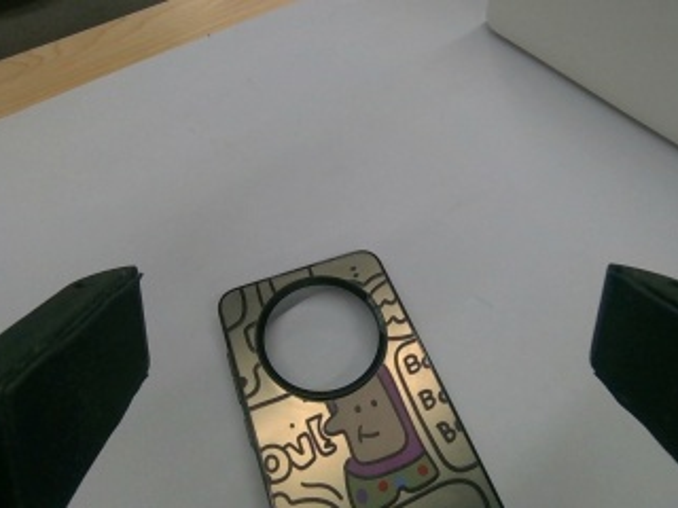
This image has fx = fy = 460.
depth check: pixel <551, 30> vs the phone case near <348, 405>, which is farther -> Pixel <551, 30>
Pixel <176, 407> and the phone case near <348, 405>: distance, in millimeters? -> About 72 mm
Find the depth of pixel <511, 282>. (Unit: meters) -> About 0.227 m
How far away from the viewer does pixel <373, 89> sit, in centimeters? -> About 30.1 cm
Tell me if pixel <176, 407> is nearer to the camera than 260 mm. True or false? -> True
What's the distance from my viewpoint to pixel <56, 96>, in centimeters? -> About 29.0 cm
